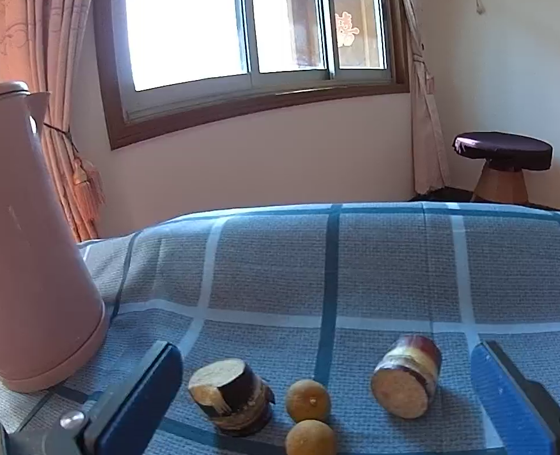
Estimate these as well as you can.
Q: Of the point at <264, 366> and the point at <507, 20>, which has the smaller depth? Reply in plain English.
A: Pretty sure it's the point at <264, 366>.
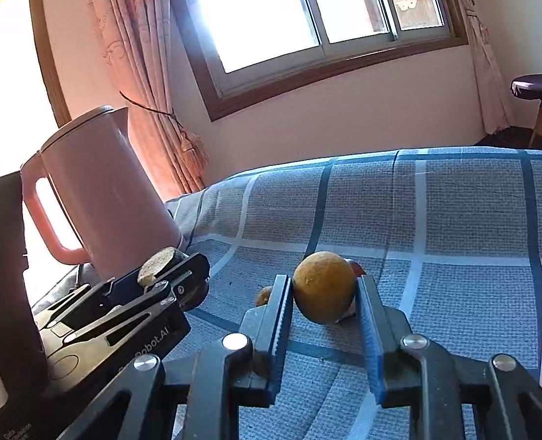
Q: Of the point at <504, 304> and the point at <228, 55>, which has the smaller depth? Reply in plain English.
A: Pretty sure it's the point at <504, 304>.
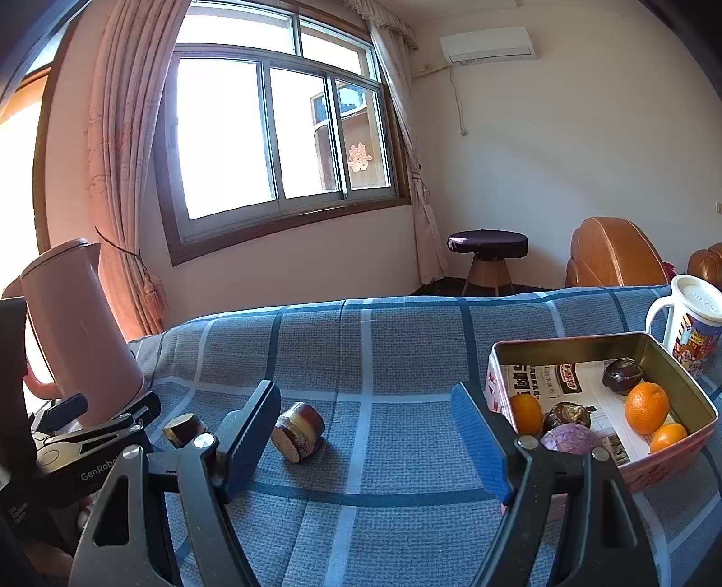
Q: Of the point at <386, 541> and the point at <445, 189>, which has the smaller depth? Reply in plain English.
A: Pretty sure it's the point at <386, 541>.
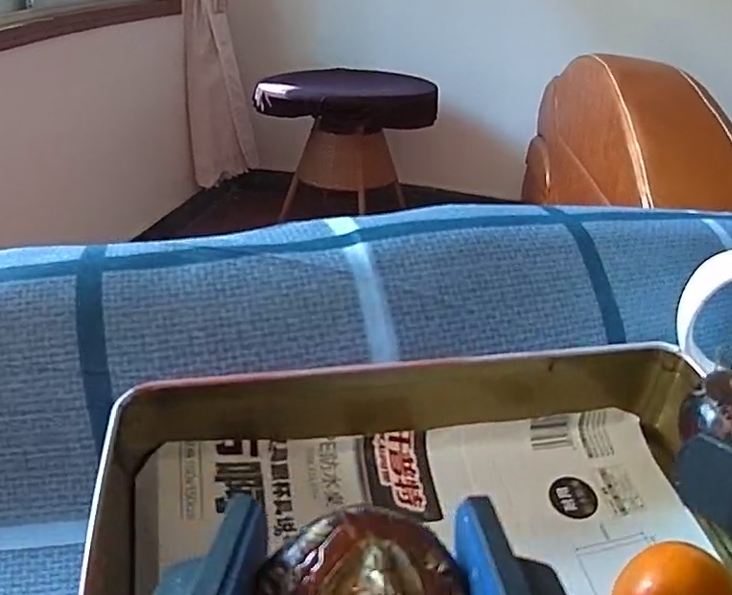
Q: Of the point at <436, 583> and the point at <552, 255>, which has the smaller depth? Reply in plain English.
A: Pretty sure it's the point at <436, 583>.
